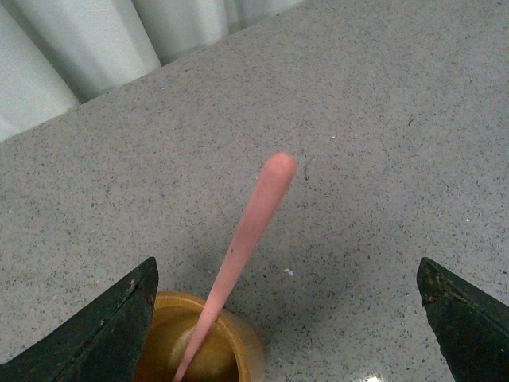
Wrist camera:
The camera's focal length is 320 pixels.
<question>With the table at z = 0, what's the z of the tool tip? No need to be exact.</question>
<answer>The tips are 7 in up.</answer>
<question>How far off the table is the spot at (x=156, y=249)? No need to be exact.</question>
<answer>Its height is 0 in.</answer>
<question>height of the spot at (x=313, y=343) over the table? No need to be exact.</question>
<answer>It's 0 in up.</answer>
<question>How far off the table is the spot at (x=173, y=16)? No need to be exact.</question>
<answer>It's 1 in up.</answer>
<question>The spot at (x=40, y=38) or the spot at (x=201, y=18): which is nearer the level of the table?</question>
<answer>The spot at (x=201, y=18) is lower.</answer>
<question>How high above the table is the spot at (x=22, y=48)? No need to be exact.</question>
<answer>It's 3 in up.</answer>
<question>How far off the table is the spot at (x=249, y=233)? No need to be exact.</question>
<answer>It's 7 in up.</answer>
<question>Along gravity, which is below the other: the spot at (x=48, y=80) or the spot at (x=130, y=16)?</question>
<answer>The spot at (x=48, y=80) is lower.</answer>
